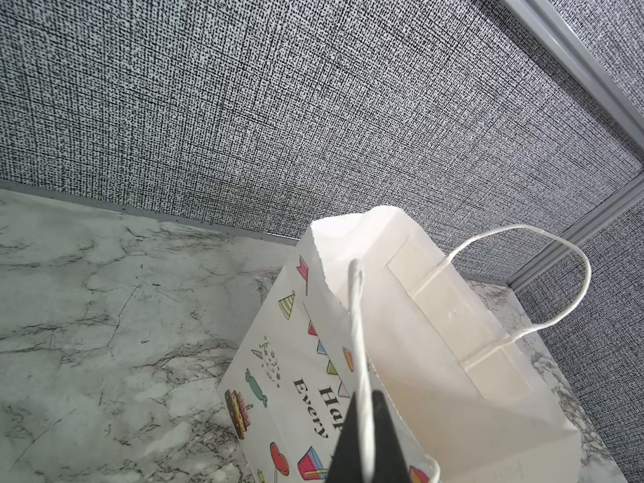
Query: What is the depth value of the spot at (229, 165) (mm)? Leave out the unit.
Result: 467
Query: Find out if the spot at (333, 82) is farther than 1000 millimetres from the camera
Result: No.
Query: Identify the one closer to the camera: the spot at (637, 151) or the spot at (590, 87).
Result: spot at (590, 87)
